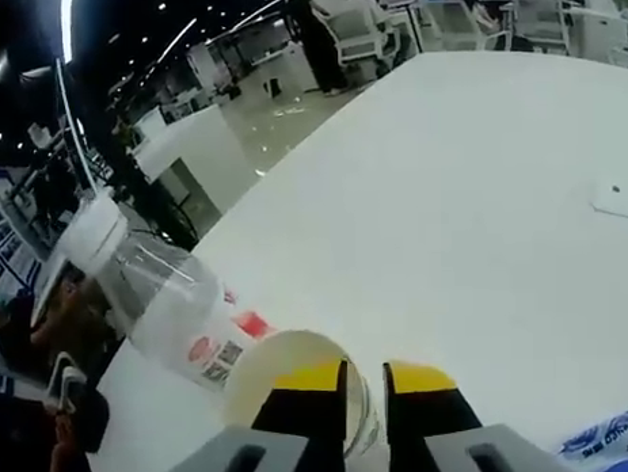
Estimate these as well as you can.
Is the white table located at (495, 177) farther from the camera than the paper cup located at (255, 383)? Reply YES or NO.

YES

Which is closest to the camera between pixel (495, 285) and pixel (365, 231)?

Pixel (495, 285).

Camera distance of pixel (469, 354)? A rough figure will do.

Depth: 150 millimeters.

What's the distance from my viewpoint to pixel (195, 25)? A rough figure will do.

Around 4282 millimeters.

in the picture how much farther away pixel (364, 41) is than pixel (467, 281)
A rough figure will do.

Approximately 1890 millimeters.

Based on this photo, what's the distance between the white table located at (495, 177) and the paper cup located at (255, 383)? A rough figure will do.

~275 millimeters

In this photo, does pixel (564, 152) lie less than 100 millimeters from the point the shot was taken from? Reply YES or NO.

NO

